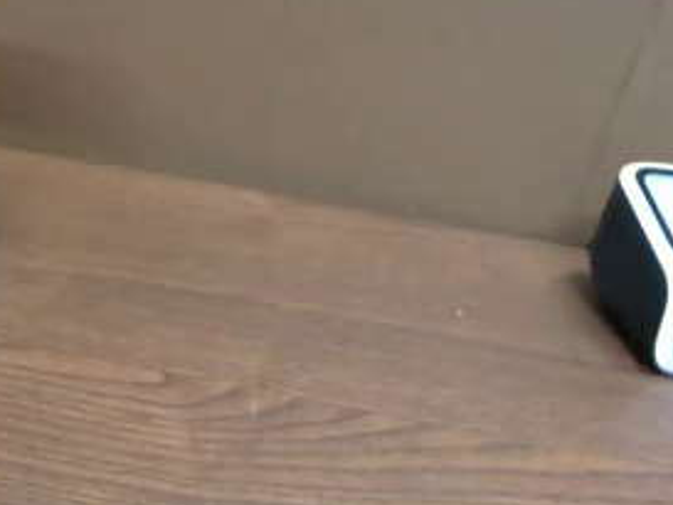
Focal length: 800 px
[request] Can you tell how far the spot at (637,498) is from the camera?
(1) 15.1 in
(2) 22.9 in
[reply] (1)
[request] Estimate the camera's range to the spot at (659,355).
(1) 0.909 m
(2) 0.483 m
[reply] (2)
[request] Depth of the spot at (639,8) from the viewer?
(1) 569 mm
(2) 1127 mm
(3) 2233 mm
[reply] (1)
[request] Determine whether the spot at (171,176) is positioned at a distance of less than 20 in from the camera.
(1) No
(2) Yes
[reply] (1)
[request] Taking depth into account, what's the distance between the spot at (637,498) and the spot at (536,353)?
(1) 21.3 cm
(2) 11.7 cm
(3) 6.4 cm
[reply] (2)
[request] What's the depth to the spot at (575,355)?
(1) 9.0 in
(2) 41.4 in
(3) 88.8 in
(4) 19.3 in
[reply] (4)
